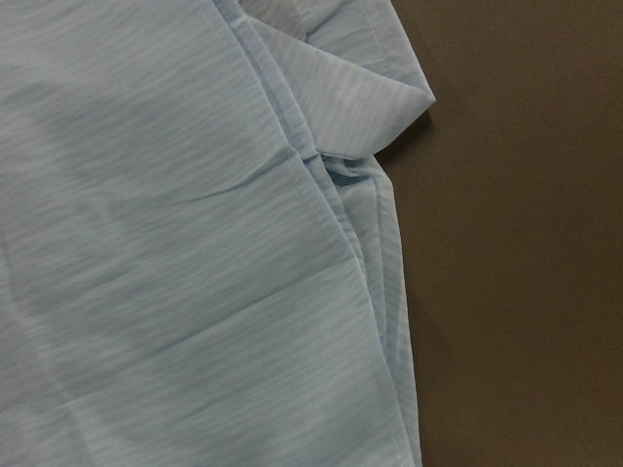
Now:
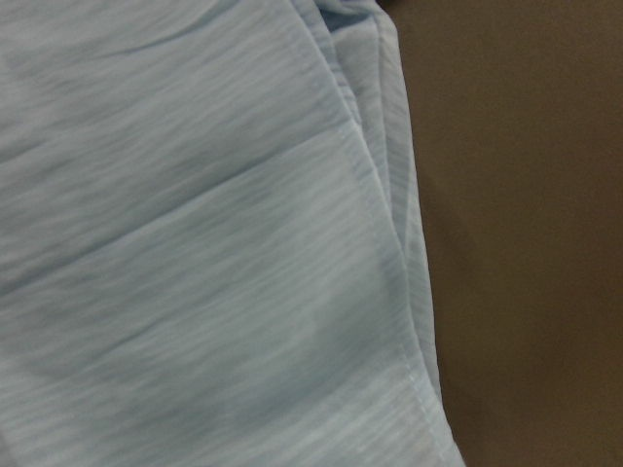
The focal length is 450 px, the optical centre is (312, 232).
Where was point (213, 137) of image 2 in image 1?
[253, 267]
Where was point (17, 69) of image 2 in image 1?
[115, 215]
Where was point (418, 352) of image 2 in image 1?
[405, 436]
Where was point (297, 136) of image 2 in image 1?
[314, 267]
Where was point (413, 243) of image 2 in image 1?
[402, 351]
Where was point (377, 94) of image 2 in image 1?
[376, 235]
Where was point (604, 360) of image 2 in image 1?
[556, 452]
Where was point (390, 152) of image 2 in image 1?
[385, 281]
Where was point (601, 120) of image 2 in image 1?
[557, 257]
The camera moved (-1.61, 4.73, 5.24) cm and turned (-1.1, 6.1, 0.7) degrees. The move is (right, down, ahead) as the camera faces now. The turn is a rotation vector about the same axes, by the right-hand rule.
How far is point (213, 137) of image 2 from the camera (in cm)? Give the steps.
In image 1: (253, 267)
Lens distortion: small
With the camera's turn undone = (253, 267) rotated by (1.1, -6.1, -0.7) degrees = (204, 260)
Shift in y = 260 - 137 = 123 px
Pixels from centre = 260 - 232 = 28 px
Depth = (focal length × move down - pixels from centre × move ahead) / shift = (450 × 4.73 - 28 × 5.24) / 123 = (2128.5 - 146.72) / 123 = 1981.78 / 123 = 16.1 cm
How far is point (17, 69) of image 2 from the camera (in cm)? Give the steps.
In image 1: (115, 215)
Lens distortion: small
With the camera's turn undone = (115, 215) rotated by (1.1, -6.1, -0.7) degrees = (54, 208)
Shift in y = 208 - 69 = 139 px
Pixels from centre = 208 - 232 = -24 px
Depth = (focal length × move down - pixels from centre × move ahead) / shift = (450 × 4.73 - (-24) × 5.24) / 139 = (2128.5 - (-125.76)) / 139 = 2254.26 / 139 = 16.2 cm
